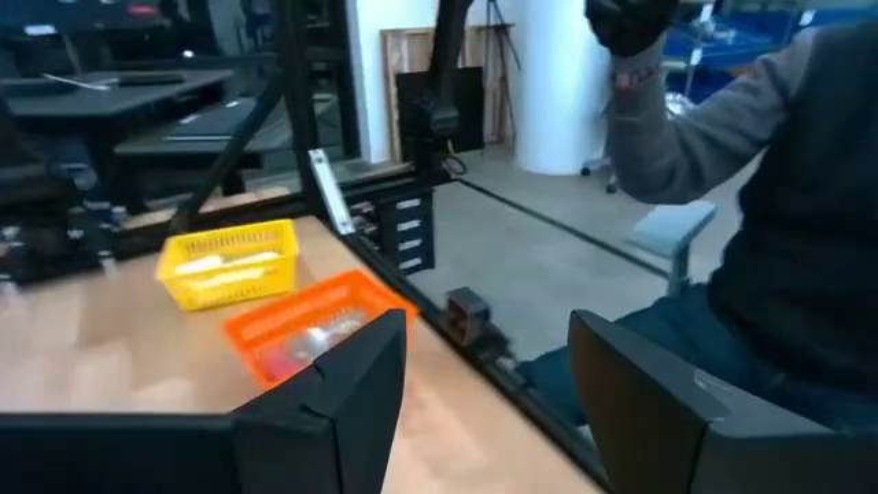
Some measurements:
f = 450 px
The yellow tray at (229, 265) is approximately 16 centimetres in width.
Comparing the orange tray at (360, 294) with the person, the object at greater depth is the person.
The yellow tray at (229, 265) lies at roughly 52 centimetres from the camera.
